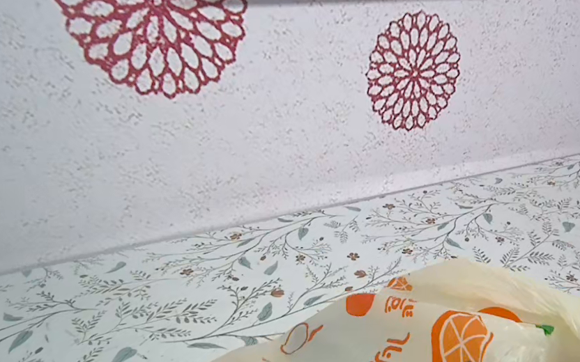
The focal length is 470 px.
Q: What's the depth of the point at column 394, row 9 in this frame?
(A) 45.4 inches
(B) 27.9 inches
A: (B)
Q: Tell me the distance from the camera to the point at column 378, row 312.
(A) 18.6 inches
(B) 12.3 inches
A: (B)
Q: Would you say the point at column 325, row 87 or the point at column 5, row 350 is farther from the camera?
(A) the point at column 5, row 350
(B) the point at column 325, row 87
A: (B)
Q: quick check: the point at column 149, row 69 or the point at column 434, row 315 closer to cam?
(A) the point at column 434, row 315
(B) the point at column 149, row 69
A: (A)
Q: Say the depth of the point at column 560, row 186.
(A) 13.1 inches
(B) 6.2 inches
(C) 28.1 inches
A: (C)
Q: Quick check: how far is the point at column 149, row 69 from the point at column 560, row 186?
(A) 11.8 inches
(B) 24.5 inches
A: (B)
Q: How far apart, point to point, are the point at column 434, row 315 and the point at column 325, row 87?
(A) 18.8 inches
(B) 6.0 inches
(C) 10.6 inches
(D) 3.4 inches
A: (A)
